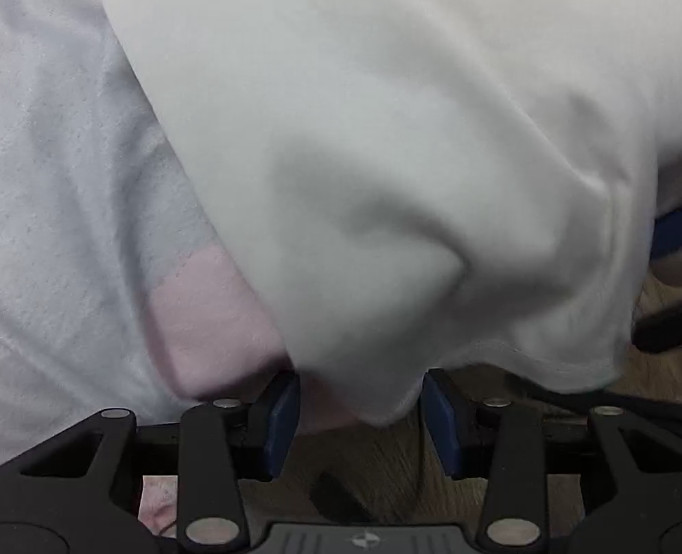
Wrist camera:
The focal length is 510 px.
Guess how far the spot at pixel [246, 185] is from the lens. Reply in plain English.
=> Maybe 0.119 m.
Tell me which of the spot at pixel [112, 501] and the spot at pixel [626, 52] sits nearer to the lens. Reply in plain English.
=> Closer: the spot at pixel [112, 501]
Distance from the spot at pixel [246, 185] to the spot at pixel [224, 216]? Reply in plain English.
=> It comes to 0.009 m.
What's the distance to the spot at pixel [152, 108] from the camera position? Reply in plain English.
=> Looks like 0.118 m.
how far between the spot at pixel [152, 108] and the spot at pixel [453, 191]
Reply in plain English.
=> About 0.079 m.
